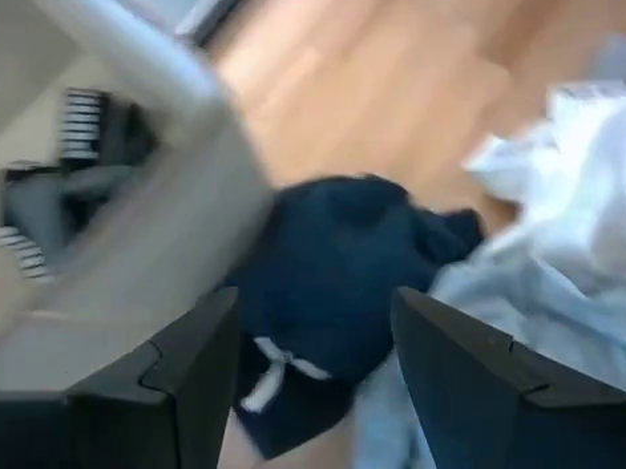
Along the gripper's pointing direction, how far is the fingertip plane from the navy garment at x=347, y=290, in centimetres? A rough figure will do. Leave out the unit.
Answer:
17
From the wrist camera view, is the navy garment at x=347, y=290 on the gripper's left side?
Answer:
nope
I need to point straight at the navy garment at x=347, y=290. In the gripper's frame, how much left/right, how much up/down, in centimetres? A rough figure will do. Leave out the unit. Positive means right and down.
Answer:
[3, 8]
